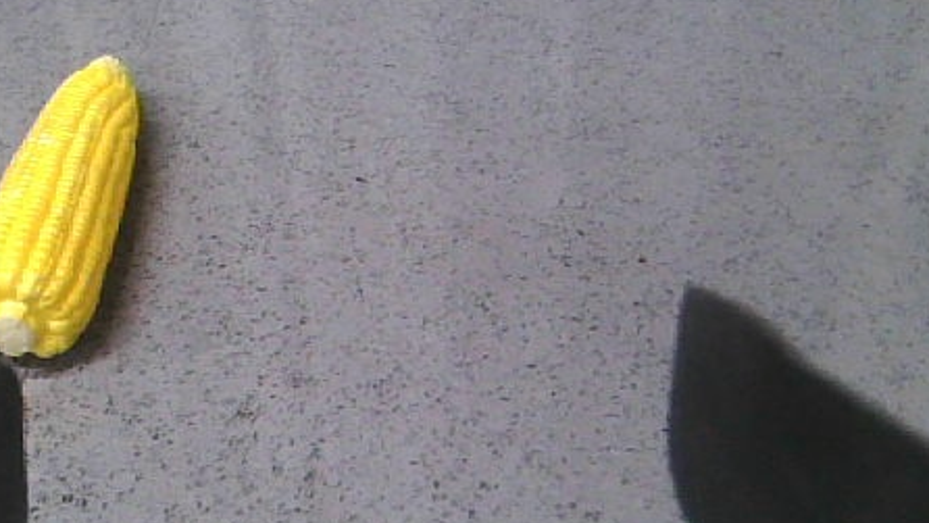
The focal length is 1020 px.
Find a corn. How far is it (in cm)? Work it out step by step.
Position in the image: (36, 261)
Endpoints: (3, 177), (115, 233)
Size in the image = sqrt((115 - 3)^2 + (233 - 177)^2) = 125 px
True size ≈ 4.8 cm
Distance from the camera = focal length * true size / size in the image = 1020 * 4.8 / 125 = 39.2 cm
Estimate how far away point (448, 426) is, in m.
0.352
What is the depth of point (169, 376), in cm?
37.7
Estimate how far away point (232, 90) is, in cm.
53.1
